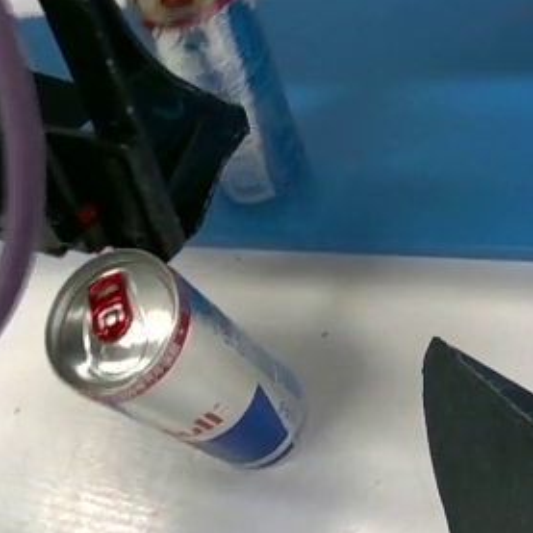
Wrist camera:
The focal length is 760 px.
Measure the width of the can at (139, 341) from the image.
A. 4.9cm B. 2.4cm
A
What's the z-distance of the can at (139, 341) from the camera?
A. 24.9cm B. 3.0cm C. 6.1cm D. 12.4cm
A
